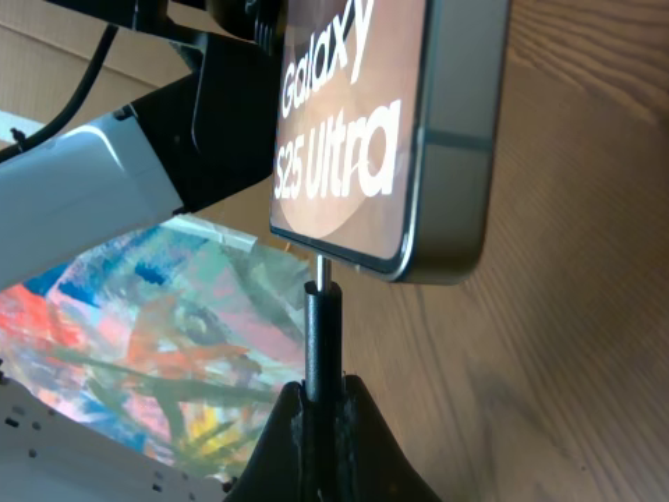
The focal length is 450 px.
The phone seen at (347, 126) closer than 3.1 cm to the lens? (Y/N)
N
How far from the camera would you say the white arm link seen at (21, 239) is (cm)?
20 cm
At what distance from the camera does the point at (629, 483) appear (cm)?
25 cm
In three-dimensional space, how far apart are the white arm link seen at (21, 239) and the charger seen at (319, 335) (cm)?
17 cm
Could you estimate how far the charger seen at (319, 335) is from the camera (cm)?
9 cm
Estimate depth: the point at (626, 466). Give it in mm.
253 mm
